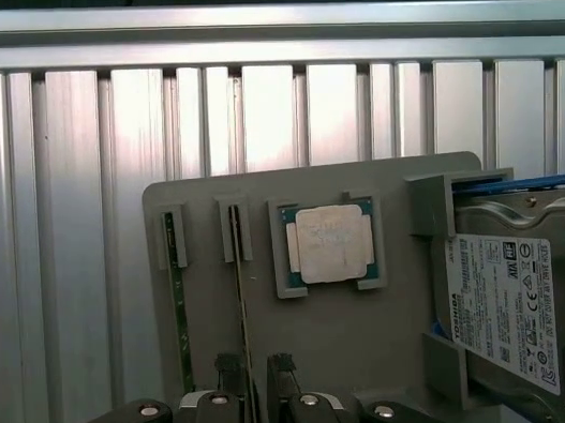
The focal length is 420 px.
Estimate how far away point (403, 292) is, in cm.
25.6
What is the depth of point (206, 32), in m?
0.257
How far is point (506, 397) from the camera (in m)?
0.197
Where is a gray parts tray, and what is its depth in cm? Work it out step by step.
Position in the image: (352, 337)
Edges: (155, 306), (429, 278)
Size in pixels = √((429 − 155)² + (306 − 278)²) = 275 px
Real size ≈ 16.8 cm
Depth = focal length × real size ÷ size in pixels = 420 × 16.8 ÷ 275 = 25.7 cm
